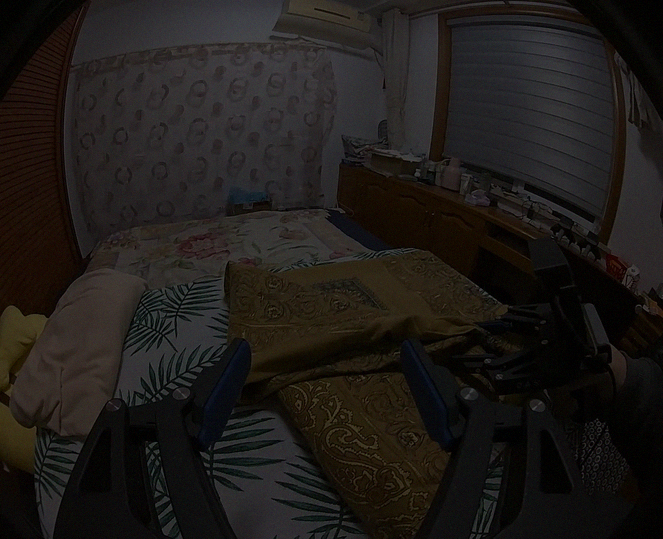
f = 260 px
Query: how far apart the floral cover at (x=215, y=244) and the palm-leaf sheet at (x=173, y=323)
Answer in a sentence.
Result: The actual distance between the floral cover at (x=215, y=244) and the palm-leaf sheet at (x=173, y=323) is close to 3.1 feet.
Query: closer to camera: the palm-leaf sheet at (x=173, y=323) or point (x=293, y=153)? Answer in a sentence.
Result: Checking the palm-leaf sheet at (x=173, y=323) against point (x=293, y=153), the one with less depth is the palm-leaf sheet at (x=173, y=323).
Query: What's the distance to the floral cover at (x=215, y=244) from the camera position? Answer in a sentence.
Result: From the viewpoint of this photo, the floral cover at (x=215, y=244) is 3.7 feet away.
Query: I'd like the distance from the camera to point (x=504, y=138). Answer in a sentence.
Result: The camera sees point (x=504, y=138) at a depth of 4.2 feet.
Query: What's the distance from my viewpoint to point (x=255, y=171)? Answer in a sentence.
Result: The scene depth at point (x=255, y=171) is 6.5 feet.
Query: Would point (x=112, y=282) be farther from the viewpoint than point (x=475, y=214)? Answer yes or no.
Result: No
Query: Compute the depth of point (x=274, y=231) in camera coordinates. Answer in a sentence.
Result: Point (x=274, y=231) has a depth from the camera of 4.3 feet.
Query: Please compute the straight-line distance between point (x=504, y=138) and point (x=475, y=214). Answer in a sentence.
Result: The vector from point (x=504, y=138) to point (x=475, y=214) has a length of 2.5 feet.
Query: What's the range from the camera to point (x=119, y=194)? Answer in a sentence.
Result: Point (x=119, y=194) appears at a camera distance of 4.9 feet.
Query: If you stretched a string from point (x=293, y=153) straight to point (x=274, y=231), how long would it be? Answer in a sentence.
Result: Taking depth into account, point (x=293, y=153) and point (x=274, y=231) are 3.7 feet apart.
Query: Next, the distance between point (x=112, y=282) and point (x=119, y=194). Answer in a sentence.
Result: The straight-line distance between point (x=112, y=282) and point (x=119, y=194) is 6.4 feet.
